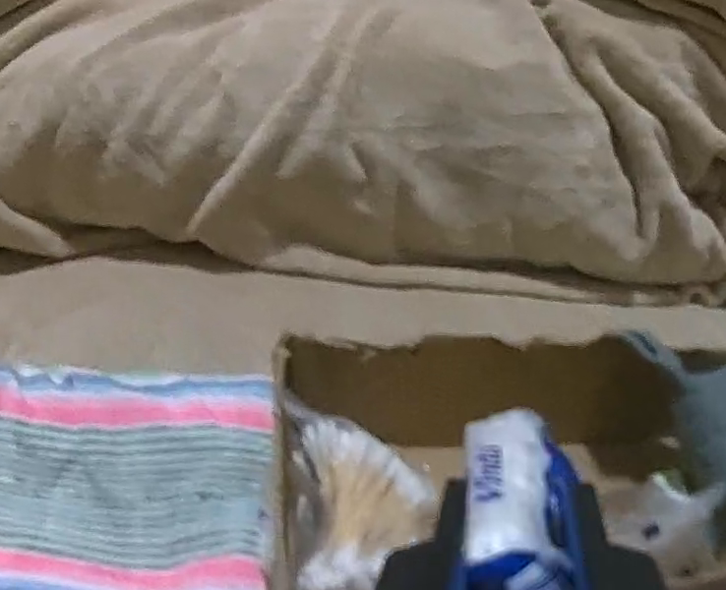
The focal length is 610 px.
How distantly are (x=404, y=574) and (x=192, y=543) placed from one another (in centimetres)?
19.3

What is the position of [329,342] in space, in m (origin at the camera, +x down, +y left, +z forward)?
(0.020, 0.014, 0.254)

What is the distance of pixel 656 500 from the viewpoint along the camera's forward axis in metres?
0.195

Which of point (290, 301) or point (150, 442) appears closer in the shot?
point (150, 442)

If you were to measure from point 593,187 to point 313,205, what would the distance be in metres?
0.206

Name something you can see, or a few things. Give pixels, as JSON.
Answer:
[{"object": "striped cloth", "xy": [8, 572]}]

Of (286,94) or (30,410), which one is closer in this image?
(30,410)

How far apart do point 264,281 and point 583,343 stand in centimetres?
24.5

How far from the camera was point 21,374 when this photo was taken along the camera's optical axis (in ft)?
0.940

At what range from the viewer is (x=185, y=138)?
0.387 metres

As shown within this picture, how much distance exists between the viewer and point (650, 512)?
7.44 inches

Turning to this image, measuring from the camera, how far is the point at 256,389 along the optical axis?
0.984ft

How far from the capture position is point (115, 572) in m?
0.239

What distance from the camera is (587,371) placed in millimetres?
273

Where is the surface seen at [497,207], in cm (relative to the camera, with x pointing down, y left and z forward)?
(-6.4, -9.5, 42.7)

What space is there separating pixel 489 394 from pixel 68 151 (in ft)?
1.062

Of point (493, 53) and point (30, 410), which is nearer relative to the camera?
point (30, 410)

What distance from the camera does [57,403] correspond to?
279 millimetres
